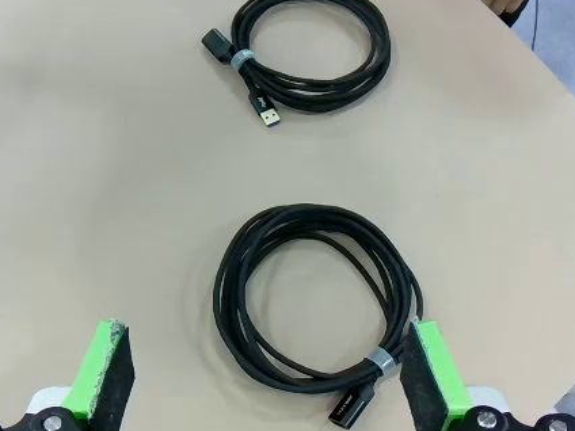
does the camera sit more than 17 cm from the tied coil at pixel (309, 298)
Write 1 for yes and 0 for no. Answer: 1
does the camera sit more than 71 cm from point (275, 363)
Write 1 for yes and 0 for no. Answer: 0
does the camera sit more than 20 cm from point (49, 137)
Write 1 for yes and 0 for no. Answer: 1
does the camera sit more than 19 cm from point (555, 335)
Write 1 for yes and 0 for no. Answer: 1
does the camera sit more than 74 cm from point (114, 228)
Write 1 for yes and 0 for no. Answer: 0
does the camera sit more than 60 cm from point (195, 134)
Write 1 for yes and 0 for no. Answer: 0
